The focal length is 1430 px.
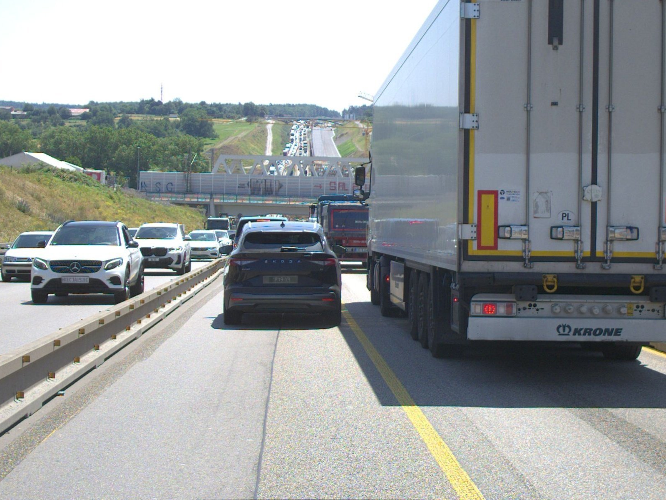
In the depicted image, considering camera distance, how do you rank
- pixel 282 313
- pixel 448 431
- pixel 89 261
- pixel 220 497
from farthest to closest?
pixel 89 261 > pixel 282 313 > pixel 448 431 > pixel 220 497

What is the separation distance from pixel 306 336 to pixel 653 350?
18.5 ft

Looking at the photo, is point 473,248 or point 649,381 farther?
point 649,381

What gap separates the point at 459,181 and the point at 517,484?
601cm

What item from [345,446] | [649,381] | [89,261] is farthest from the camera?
[89,261]

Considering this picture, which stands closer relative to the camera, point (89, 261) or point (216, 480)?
point (216, 480)

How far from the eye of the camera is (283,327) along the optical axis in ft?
70.9

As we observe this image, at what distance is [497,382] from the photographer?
1365 centimetres

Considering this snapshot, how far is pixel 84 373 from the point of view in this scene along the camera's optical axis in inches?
535

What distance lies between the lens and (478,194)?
13.1 meters

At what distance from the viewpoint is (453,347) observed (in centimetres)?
1560

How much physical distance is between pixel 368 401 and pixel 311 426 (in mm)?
1616

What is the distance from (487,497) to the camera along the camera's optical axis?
815 cm

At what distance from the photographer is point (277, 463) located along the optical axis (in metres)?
9.20

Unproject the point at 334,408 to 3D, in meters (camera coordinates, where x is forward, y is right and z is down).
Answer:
(11.95, 0.01, 1.32)

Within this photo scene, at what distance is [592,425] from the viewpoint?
11185mm

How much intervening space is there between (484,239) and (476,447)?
136 inches

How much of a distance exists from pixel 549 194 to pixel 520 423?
2665 millimetres

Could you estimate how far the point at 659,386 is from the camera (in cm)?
1401

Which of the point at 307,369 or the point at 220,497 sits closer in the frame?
the point at 220,497

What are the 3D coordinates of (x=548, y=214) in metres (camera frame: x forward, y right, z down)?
(13.15, 1.98, -0.33)

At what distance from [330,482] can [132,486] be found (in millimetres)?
1171

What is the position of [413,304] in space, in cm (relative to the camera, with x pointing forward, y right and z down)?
(2080, 118, 79)
